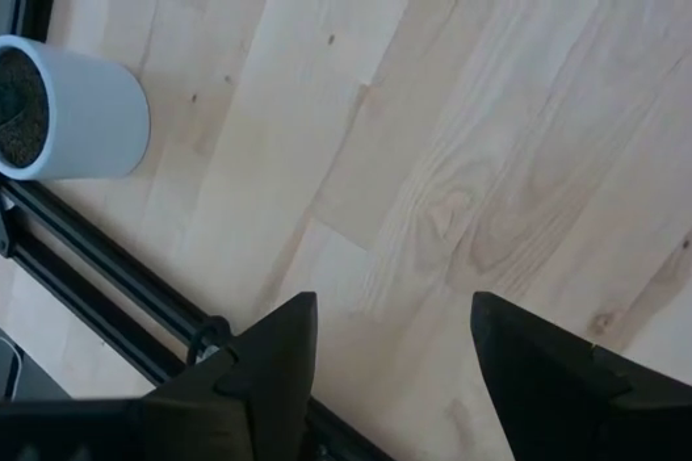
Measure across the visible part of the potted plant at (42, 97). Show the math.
Physical size ≈ 9.0 cm
Endpoints: (42, 43), (42, 179)
Size in pixels = 179 - 43 = 136 px
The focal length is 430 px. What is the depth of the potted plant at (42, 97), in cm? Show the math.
Depth = focal length * physical size / size in pixels = 430 * 9.0 / 136 = 28.5 cm
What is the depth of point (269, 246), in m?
0.310
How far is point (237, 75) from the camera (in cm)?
30.0
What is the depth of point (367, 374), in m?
0.293
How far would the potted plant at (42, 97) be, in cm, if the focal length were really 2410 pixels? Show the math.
Depth = focal length * physical size / size in pixels = 2410 * 9.0 / 136 = 159.5 cm
